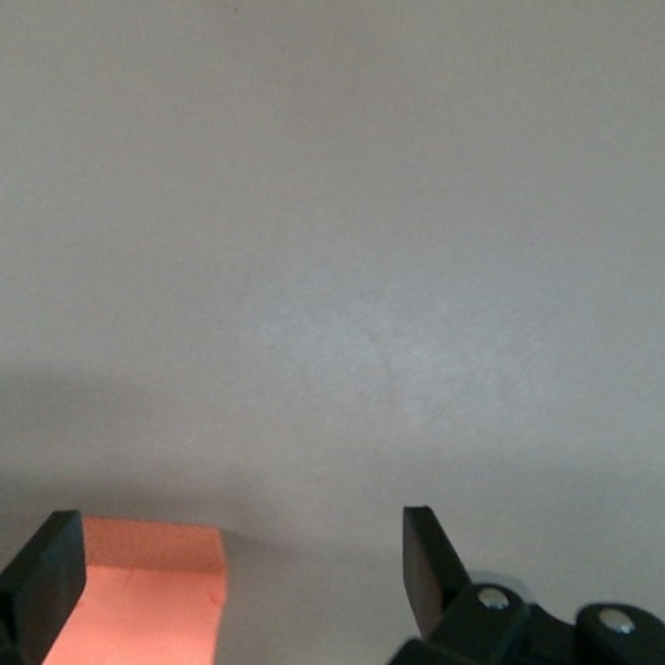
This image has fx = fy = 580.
- Gripper needs to go left or right to reach the orange block?
= left
- How far does the hand have to reach forward to get level with the orange block? [centimetres] Number only.
= 2.2
